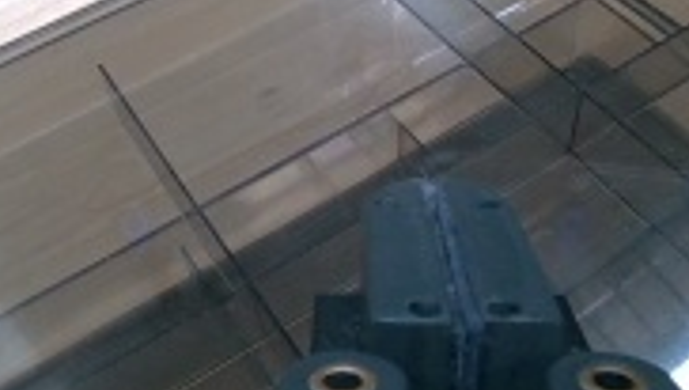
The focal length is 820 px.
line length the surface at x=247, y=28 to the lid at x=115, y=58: 3.0cm.
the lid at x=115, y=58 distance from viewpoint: 16.4cm.
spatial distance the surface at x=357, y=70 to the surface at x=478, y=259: 12.6cm.
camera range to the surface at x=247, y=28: 17.8cm.
